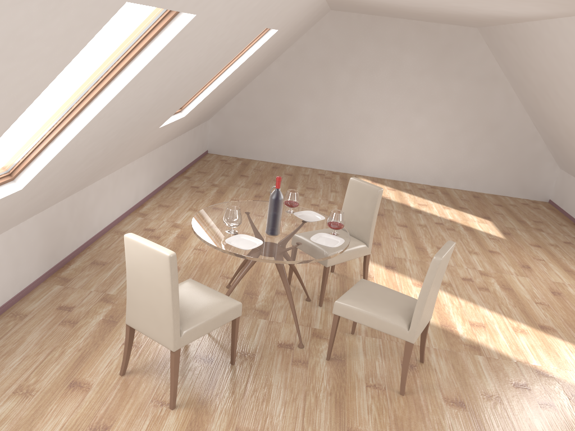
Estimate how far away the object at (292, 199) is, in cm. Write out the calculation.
Opposite edges: (291, 189), (291, 213)
Physical size ≈ 20.2 cm
Size in the image = 213 − 189 = 24 px
Focal length ≈ 500 px
Depth = focal length × physical size / size in the image = 500 × 20.2 / 24 = 420.8 cm
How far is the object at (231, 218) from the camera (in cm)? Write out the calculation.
Opposite edges: (232, 205), (232, 234)
Physical size ≈ 20.8 cm
Size in the image = 234 − 205 = 29 px
Depth = focal length × physical size / size in the image = 500 × 20.8 / 29 = 358.6 cm
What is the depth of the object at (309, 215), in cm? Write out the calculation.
Opposite edges: (295, 216), (324, 216)
Physical size ≈ 23.5 cm
Size in the image = 324 − 295 = 29 px
Depth = focal length × physical size / size in the image = 500 × 23.5 / 29 = 405.2 cm
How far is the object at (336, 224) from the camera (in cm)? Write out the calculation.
Opposite edges: (335, 209), (335, 235)
Physical size ≈ 19.7 cm
Size in the image = 235 − 209 = 26 px
Depth = focal length × physical size / size in the image = 500 × 19.7 / 26 = 378.8 cm
